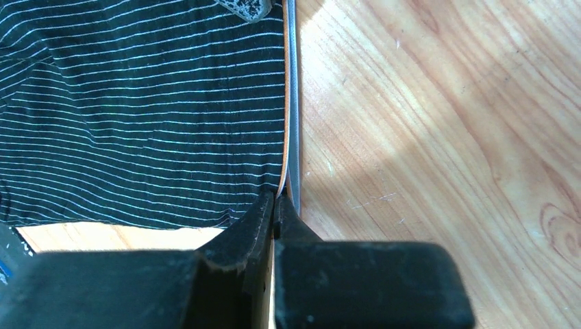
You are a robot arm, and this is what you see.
In terms of depth, which comes first from the camera: the spot at [229, 26] or the spot at [33, 60]?
The spot at [229, 26]

Let me know the depth of the spot at [150, 88]. A rough figure will do.
159 mm

Give me the range from the camera to the spot at [542, 64]. A rough figure will do.
101 mm

Using depth, how far is the spot at [33, 60] from the spot at [542, 64]? A rough figure will do.
263 mm

